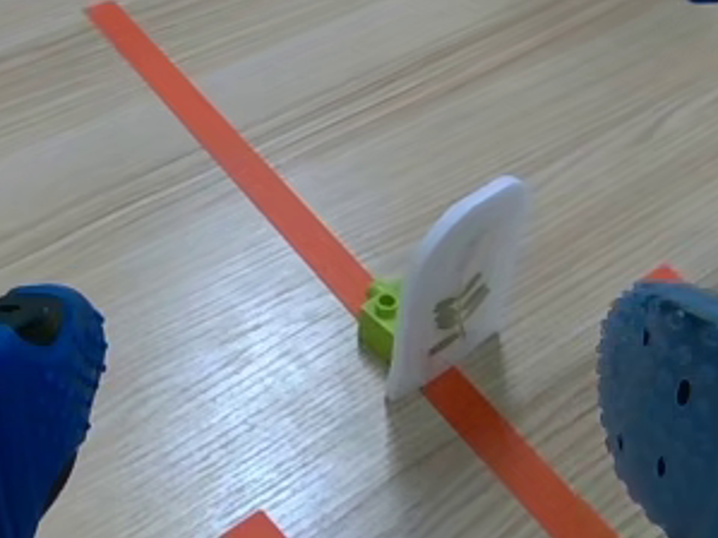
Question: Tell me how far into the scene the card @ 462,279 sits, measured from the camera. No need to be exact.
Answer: 14 in

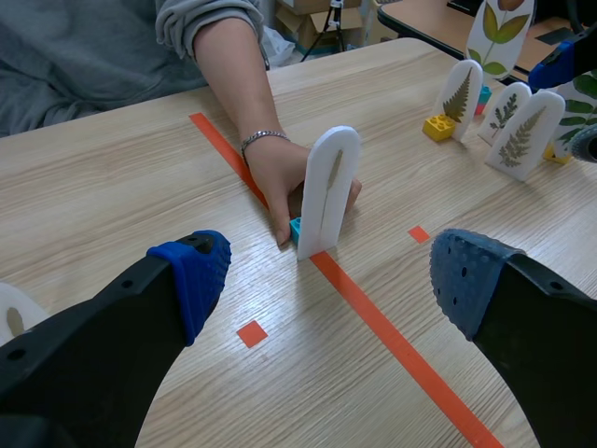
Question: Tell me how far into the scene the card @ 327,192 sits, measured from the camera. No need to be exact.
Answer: 13 in

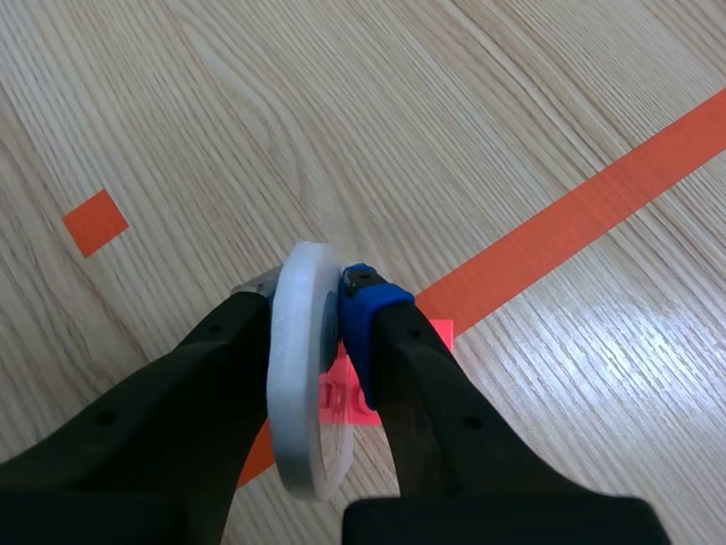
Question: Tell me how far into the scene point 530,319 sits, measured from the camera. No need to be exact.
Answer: 6 in

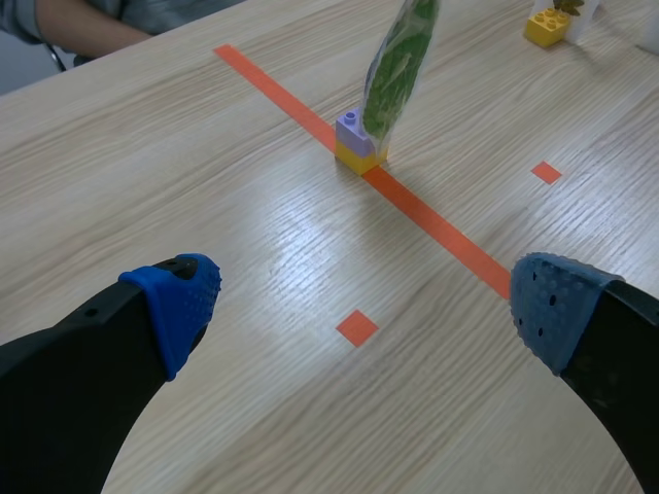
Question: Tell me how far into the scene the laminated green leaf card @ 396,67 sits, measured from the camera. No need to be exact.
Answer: 10 in

